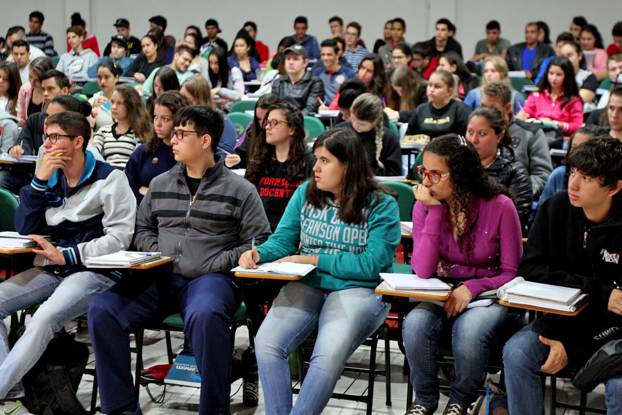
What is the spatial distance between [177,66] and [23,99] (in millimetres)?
1982

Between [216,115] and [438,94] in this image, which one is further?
[438,94]

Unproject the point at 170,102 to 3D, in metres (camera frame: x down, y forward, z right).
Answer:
(-0.61, 3.73, -0.81)

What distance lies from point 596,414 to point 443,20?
674 centimetres

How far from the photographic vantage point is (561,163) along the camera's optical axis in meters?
5.07

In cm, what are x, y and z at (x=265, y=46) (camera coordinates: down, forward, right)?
(-284, 1141, -81)

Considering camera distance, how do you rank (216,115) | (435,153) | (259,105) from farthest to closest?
(259,105)
(216,115)
(435,153)

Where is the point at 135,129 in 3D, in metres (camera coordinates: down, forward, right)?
(-0.54, 4.46, -1.21)

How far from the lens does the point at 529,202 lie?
11.0ft

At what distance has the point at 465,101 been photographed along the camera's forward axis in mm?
5926

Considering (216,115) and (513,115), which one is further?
(513,115)

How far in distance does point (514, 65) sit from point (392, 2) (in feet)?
10.2

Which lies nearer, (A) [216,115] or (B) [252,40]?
(A) [216,115]

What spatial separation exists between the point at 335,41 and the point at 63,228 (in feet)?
15.8

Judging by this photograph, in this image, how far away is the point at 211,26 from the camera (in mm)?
10633

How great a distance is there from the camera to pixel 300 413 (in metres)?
2.27

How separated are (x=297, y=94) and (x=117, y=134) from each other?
2307 mm

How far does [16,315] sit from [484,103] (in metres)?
3.12

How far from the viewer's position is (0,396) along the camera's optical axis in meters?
2.55

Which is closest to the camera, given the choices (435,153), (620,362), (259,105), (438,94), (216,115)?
(620,362)

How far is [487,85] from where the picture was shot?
14.3ft

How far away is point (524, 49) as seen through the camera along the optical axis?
8.76 m

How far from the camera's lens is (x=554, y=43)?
10.2m
